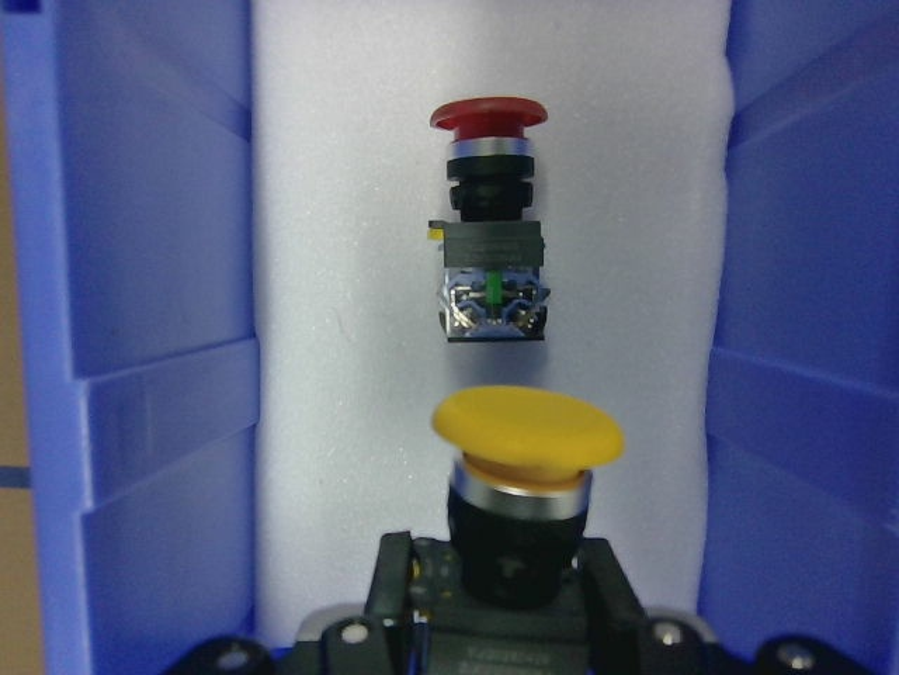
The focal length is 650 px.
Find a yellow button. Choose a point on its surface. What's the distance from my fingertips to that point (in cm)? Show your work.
Where the fingertips would meet: pixel (503, 574), depth ≈ 16.0 cm
Yellow button: pixel (528, 431), depth ≈ 13.2 cm
Forward = object depth - fingertip depth = 13.2 - 16.0 = -2.8 cm
Right of the fingertips ≈ 0.3 cm
Down from the fingertips ≈ -3.9 cm
Distance = sqrt(forward^2 + right^2 + down^2) = sqrt((-2.8)^2 + 0.3^2 + (-3.9)^2) = 4.8 cm
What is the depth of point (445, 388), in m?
0.246
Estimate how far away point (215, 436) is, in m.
0.210
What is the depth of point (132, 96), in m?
0.162
